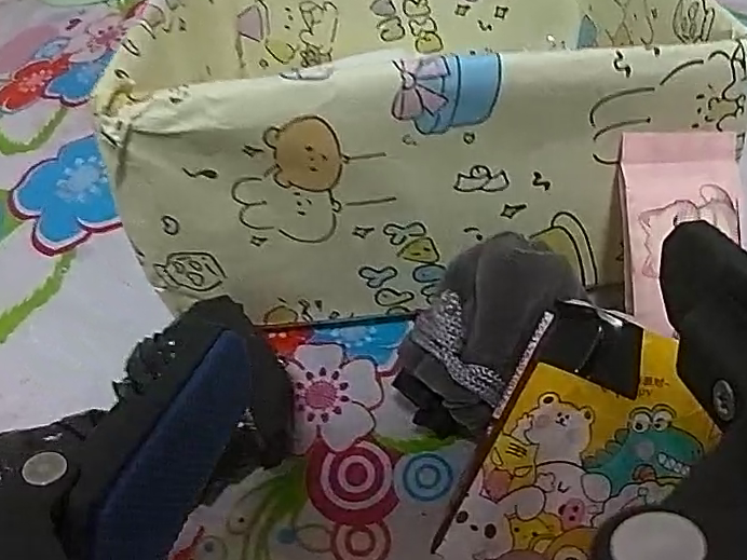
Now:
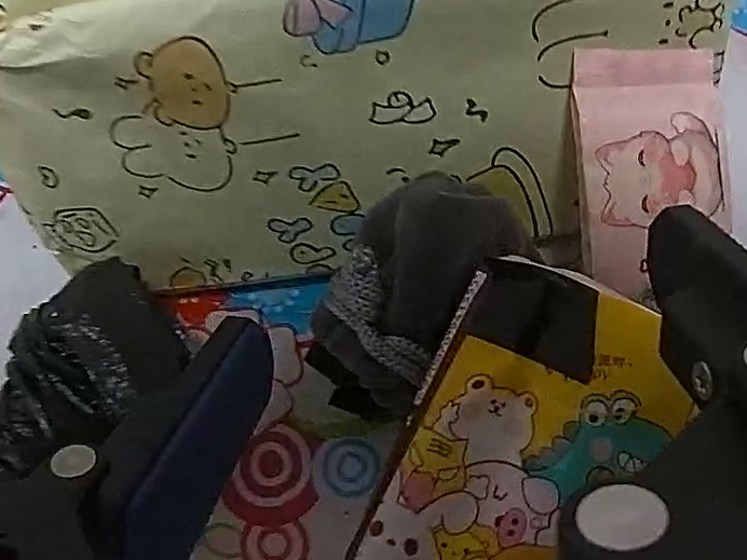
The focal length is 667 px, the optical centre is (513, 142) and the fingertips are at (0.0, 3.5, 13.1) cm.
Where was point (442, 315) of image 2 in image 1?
[513, 348]
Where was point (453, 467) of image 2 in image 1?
[526, 466]
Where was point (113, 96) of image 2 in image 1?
[239, 161]
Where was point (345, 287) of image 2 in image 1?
[435, 325]
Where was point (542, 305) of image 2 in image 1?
[598, 339]
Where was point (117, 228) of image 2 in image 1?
[225, 270]
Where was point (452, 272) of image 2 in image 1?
[522, 313]
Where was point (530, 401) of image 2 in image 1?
[588, 414]
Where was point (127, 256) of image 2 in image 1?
[234, 295]
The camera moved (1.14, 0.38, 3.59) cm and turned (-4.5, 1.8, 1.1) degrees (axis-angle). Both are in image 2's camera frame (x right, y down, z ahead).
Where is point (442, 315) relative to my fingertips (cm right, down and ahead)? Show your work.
Match in image 1: (513, 348)
Lens distortion: small
With the camera's turn undone = (513, 348) rotated by (4.5, -1.8, -1.1) degrees = (496, 292)
Parallax in x = 496 − 442 = 54 px
Pixels from centre = 496 − 513 = -17 px
Depth = (focal length × move right − pixels from centre × move ahead) / parallax = (667 × 1.14 − (-17) × 3.59) / 54 = (760.38 − (-61.03)) / 54 = 821.41 / 54 = 15.2 cm
Right of the camera = (x − centre x) × depth / focal length = (442 − 513) × 15.2 / 667 = -1.6 cm
Down from the camera = (y − centre y) × depth / focal length = (315 − 142) × 15.2 / 667 = 3.9 cm
From the fingertips = (right, down, depth) − fingertips = (-1.6, 3.9, 15.2) − (0.0, 3.5, 13.1) = (-1.6, 0.4, 2.1) cm
Would the fingertips close on that exact spot? no
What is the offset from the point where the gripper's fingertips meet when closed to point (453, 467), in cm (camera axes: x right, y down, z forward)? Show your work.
Match in image 1: (526, 466)
Lens distortion: large, but it mostly cancels out here
With the camera's turn undone = (526, 466) rotated by (4.5, -1.8, -1.1) degrees = (510, 403)
Parallax in y = 403 − 467 = -64 px
Pixels from centre = 403 − 142 = 261 px
Depth = (focal length × move down − pixels from centre × move ahead) / parallax = (667 × 0.38 − 261 × 3.59) / (-64) = (253.46 − 936.99) / (-64) = -683.53 / (-64) = 10.7 cm
Right of the camera ≈ -1.1 cm
Down from the camera ≈ 5.7 cm
From the fingertips = (right, down, depth) − fingertips = (-1.1, 5.7, 10.7) − (0.0, 3.5, 13.1) = (-1.1, 2.2, -2.4) cm
Would the fingertips close on that exact spot? maybe
